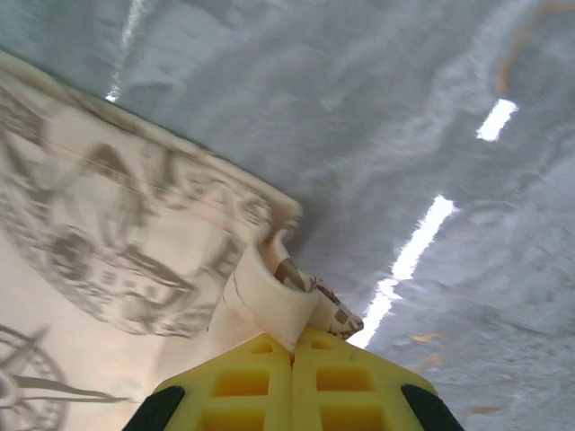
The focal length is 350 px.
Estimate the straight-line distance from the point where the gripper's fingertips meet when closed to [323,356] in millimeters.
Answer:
20

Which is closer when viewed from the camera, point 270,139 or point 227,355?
point 227,355

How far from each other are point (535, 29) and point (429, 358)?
114mm

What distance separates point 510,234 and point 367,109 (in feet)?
0.209

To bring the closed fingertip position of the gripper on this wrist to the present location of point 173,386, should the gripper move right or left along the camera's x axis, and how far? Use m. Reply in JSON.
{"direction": "left", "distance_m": 0.022}

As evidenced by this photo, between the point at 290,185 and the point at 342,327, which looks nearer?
the point at 342,327

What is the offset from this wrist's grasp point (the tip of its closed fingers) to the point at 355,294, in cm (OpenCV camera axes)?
(2.3, -0.7, 3.4)

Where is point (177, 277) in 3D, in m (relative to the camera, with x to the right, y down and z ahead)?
(-0.042, 0.024, 0.133)

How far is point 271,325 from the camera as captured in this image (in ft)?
0.300

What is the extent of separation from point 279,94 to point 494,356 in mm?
123

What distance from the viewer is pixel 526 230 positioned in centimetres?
11.5

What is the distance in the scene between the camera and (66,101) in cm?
11.6

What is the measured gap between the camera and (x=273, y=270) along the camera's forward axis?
0.319 feet

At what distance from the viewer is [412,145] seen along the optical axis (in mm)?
110

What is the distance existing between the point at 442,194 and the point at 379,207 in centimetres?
2.1

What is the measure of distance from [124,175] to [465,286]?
12.6 cm

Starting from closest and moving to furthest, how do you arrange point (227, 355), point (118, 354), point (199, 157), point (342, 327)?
point (227, 355) < point (342, 327) < point (199, 157) < point (118, 354)

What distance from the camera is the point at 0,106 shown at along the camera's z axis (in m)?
0.117

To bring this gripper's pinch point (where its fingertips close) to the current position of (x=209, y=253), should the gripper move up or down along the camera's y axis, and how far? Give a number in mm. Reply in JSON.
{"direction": "up", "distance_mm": 21}

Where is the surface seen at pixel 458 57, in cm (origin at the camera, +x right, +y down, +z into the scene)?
(5.0, -4.6, 10.2)

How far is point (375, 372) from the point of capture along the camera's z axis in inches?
2.69

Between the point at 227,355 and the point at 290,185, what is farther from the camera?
the point at 290,185

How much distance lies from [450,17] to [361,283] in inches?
3.44

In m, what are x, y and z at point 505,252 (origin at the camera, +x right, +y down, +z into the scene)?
(0.073, 0.012, 0.118)

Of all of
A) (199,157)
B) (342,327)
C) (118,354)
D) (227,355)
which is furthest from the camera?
(118,354)

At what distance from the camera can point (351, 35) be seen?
0.102 meters

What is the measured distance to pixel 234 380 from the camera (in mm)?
72
